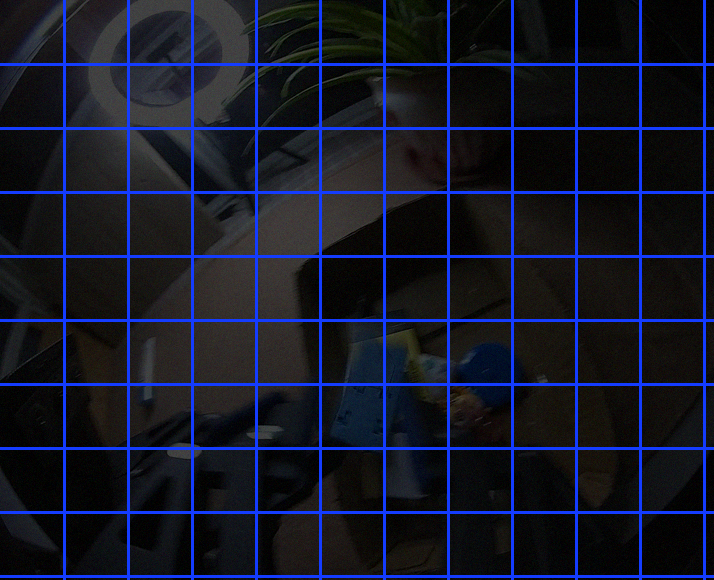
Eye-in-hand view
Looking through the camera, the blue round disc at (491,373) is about 17.8 cm away.
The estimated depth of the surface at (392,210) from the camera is 22.3 cm.
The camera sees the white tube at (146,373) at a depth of 38.6 cm.
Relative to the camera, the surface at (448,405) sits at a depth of 17.0 cm.
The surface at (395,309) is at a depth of 25.0 cm.
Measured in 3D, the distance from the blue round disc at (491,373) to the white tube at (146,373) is 53.2 cm.
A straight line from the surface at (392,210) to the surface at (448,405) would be 16.1 cm long.
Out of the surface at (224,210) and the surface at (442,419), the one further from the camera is the surface at (224,210).
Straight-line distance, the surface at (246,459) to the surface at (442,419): 6.1 cm.
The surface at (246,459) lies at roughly 6.0 cm from the camera.
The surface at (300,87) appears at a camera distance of 43.2 cm.
